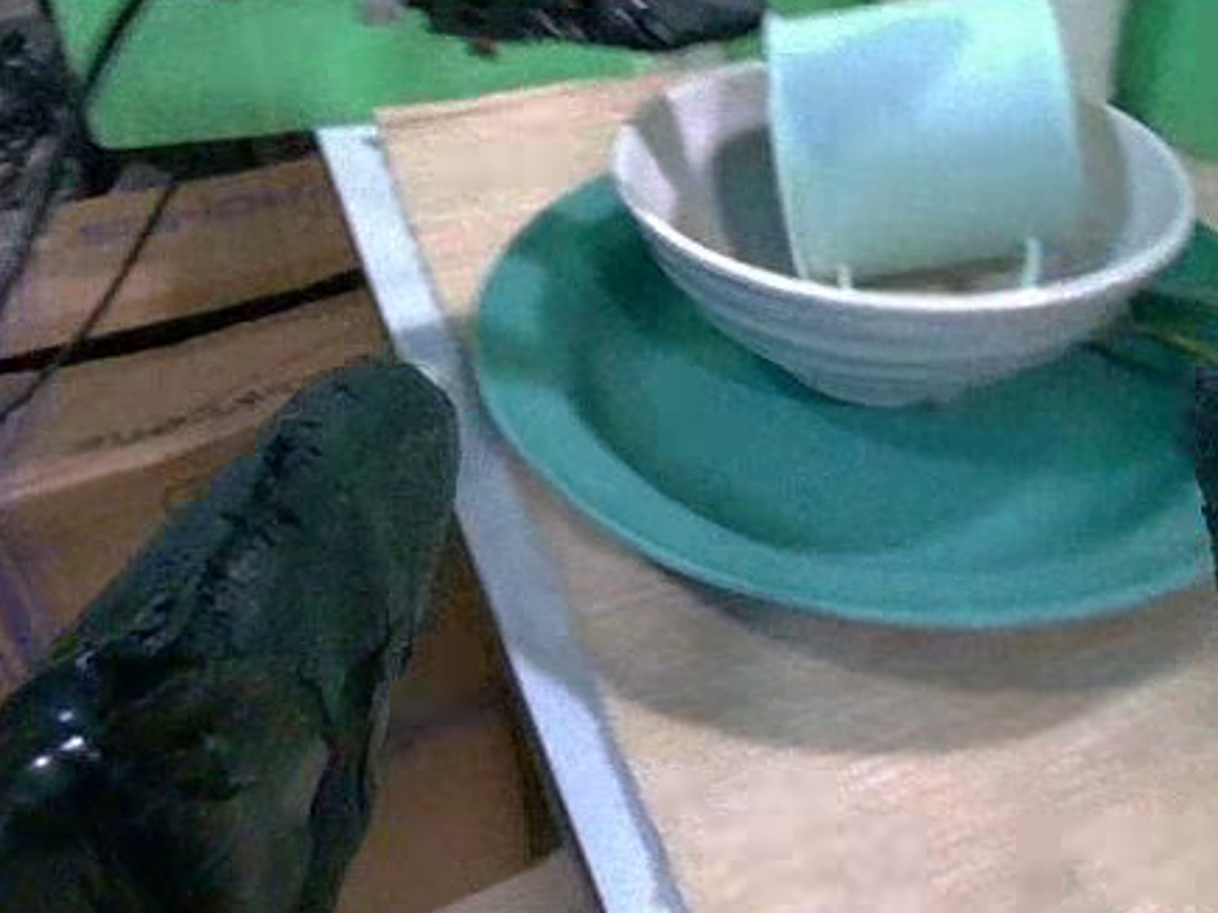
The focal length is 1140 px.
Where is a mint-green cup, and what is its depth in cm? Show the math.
Position in the image: (919, 113)
Edge pixels: (773, 159), (1073, 120)
Span in the image = √((1073 - 773)² + (159 - 120)²) = 303 px
Real span ≈ 7.8 cm
Depth = focal length × real span / span in the image = 1140 × 7.8 / 303 = 29.3 cm
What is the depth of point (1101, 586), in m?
0.233
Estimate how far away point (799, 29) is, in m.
0.304
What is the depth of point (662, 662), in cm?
25.2
